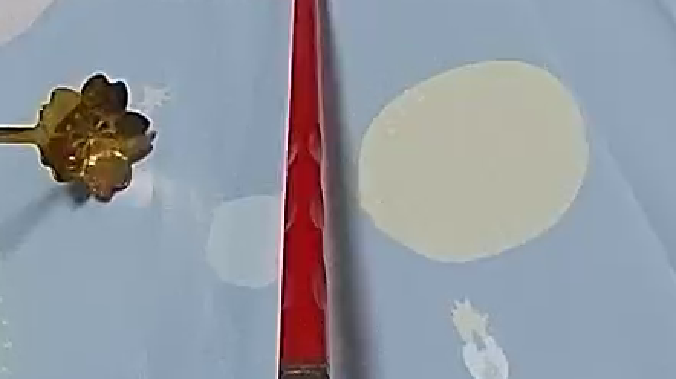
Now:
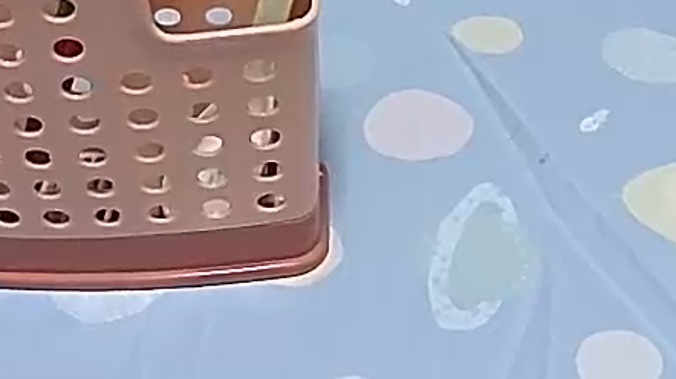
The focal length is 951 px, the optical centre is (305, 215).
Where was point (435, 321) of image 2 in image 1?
out of view
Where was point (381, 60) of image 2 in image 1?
out of view
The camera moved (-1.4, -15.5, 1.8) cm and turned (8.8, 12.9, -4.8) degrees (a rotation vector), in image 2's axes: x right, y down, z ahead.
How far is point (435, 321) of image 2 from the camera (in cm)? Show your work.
Match in image 1: out of view, so can't triangulate
Depth: about 32.6 cm
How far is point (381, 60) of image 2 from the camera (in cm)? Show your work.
Match in image 1: out of view, so can't triangulate
Depth: about 43.4 cm
